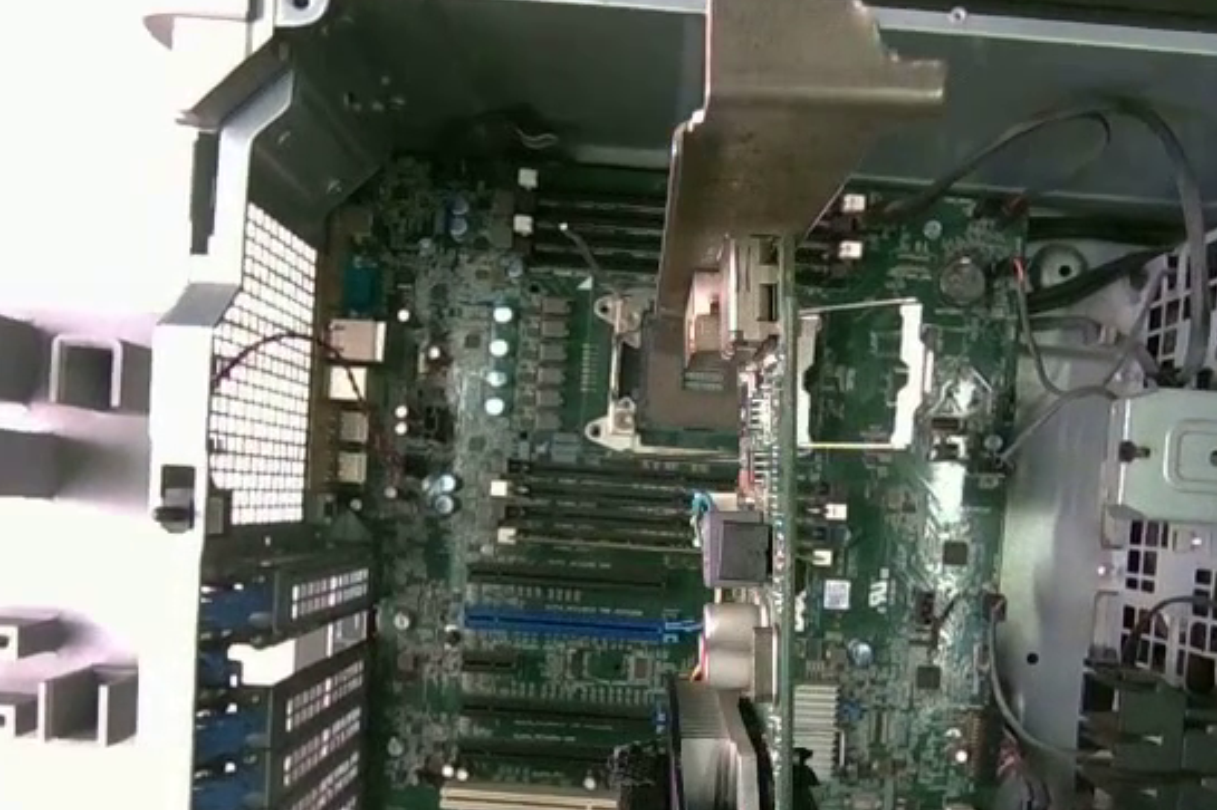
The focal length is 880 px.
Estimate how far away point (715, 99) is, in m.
0.088
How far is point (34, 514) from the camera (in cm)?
41.3
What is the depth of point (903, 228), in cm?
39.8
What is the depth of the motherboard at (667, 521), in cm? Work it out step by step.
True size: about 29.5 cm
Edge pixels: (345, 507), (998, 536)
Size in pixels = sqrt((998 - 345)^2 + (536 - 507)^2) = 654 px
Distance from the camera = focal length * true size / size in pixels = 880 * 29.5 / 654 = 39.7 cm
